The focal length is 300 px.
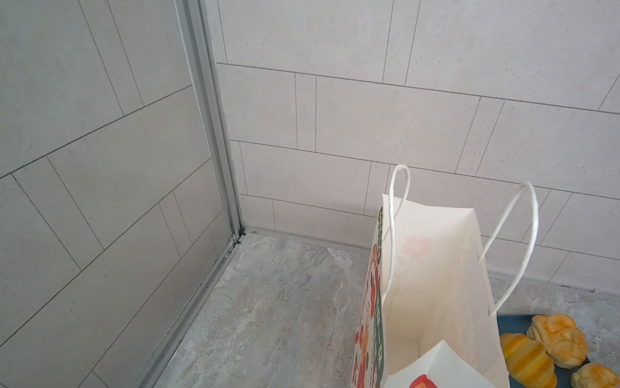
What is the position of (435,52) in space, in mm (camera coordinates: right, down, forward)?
(192, -198, 465)

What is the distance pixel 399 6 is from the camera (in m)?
0.452

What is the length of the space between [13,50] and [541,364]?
725mm

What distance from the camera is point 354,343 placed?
18.76 inches

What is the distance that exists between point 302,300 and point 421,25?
0.464 metres

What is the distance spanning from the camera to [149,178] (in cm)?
49.5

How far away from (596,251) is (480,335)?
528 millimetres

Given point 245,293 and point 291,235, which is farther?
point 291,235

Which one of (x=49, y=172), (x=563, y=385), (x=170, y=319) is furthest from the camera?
(x=170, y=319)

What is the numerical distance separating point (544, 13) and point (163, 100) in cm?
56.0

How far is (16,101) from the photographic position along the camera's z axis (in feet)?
1.088

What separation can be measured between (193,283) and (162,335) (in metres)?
0.108

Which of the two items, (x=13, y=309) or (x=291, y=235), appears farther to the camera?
(x=291, y=235)

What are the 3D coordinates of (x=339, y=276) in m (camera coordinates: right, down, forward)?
(0.061, 0.161, 0.593)

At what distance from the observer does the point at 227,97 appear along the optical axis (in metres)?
0.599

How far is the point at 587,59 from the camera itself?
41.2 cm

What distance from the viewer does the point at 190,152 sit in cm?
58.1

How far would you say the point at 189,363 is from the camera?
459mm

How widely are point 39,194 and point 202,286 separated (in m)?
0.335

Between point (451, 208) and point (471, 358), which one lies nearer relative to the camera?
point (471, 358)

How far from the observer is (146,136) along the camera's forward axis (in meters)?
0.484

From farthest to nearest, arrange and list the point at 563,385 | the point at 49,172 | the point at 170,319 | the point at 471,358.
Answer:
the point at 170,319 → the point at 563,385 → the point at 49,172 → the point at 471,358

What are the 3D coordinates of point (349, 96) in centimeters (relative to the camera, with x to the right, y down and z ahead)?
(7.0, -15.3, 53.4)
